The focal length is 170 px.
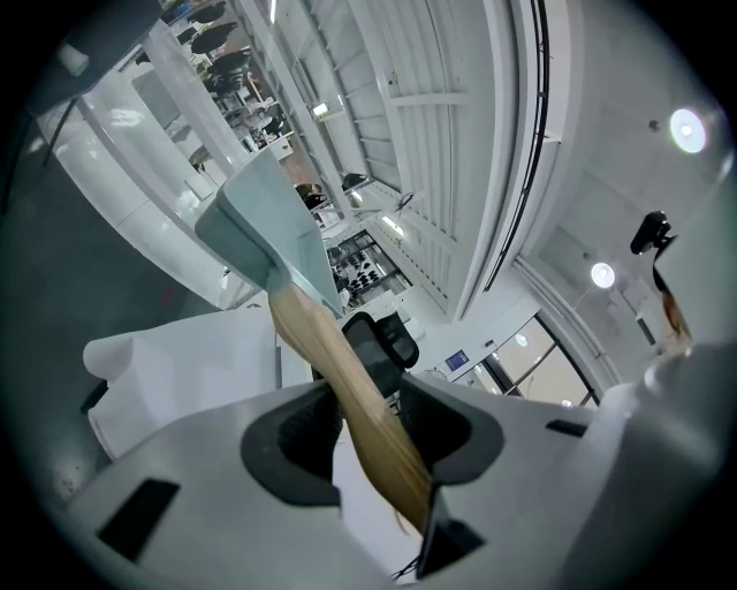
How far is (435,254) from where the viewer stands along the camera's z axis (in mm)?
3402

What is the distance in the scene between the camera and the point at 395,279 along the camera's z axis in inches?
197.88

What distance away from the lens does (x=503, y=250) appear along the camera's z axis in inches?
108.25

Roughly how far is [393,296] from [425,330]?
1.101m

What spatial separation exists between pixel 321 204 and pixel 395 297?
3.068 meters

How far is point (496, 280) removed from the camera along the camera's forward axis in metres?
3.968

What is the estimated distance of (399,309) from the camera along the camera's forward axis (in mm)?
4008

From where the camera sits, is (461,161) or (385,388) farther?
(461,161)

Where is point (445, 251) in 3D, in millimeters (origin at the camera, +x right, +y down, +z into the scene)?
(1385, -810, 3028)

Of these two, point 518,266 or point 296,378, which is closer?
point 296,378

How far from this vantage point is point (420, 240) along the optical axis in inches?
143.59

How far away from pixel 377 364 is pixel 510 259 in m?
4.681

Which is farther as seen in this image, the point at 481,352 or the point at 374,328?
the point at 481,352

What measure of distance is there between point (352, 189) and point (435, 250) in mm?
2391

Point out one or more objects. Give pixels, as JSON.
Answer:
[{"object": "pan", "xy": [266, 229]}, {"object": "handle", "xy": [344, 379]}]

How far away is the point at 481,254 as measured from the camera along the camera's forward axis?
2026mm

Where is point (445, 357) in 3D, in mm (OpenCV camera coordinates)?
(1635, 1359, 3519)

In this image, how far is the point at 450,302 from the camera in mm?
3422
